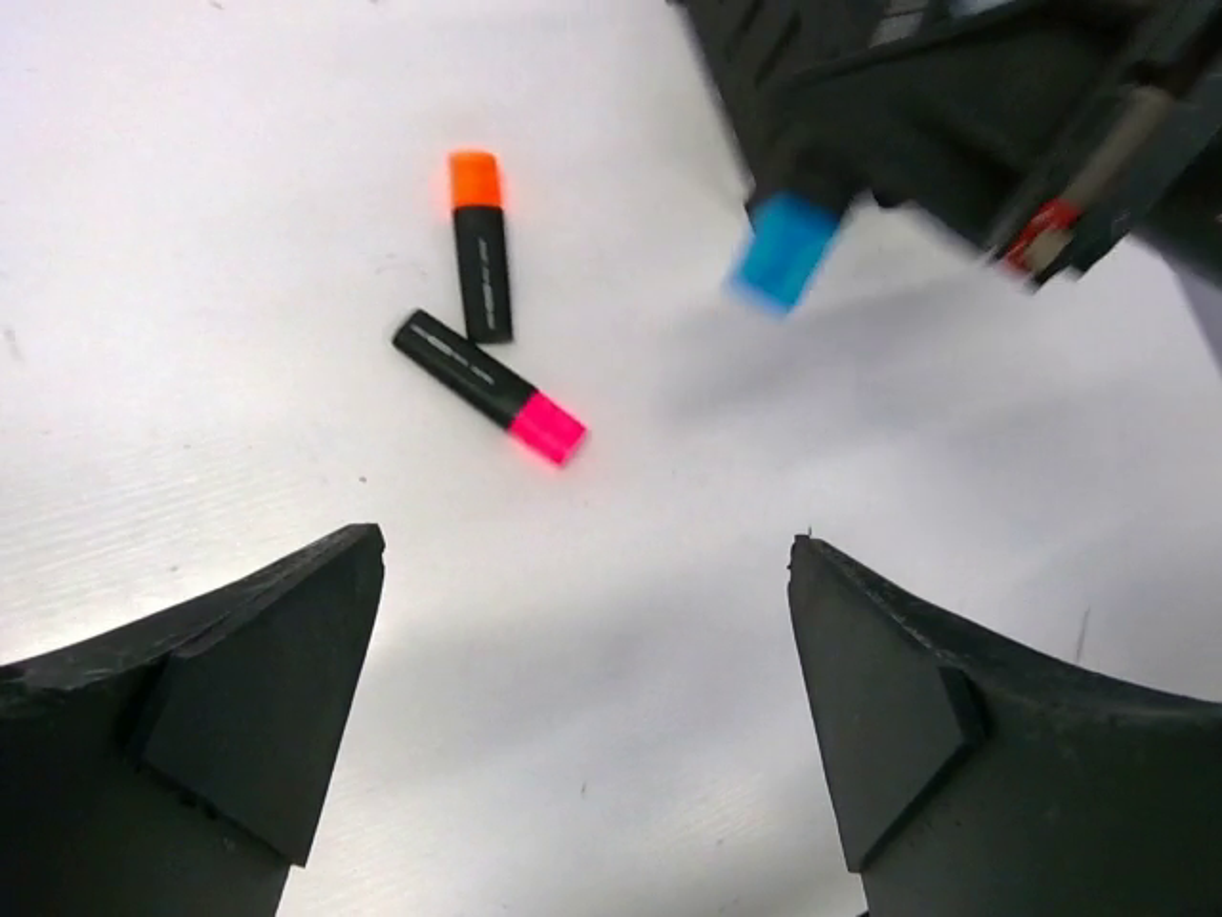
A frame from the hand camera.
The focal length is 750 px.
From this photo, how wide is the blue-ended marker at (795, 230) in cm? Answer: around 2.3 centimeters
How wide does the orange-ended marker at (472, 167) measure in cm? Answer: around 2.4 centimeters
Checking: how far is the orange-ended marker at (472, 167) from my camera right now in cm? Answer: around 39.2 centimeters
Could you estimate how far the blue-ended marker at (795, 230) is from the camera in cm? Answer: around 24.2 centimeters
